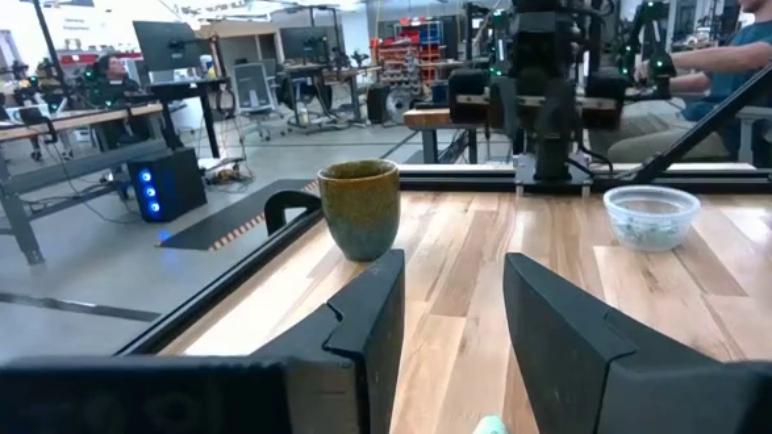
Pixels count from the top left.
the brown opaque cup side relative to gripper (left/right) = Left.
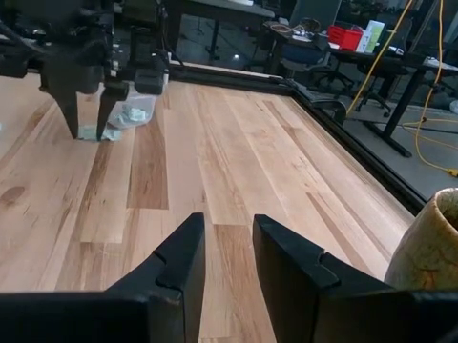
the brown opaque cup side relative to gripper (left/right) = Right.
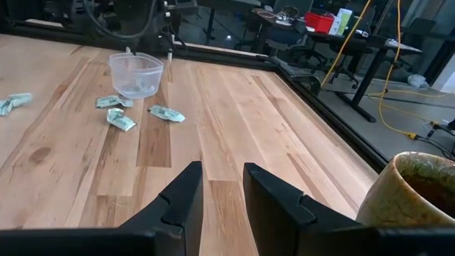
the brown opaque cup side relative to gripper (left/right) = Right.
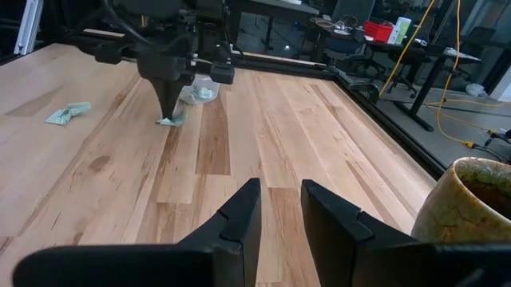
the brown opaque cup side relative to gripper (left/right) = Right.
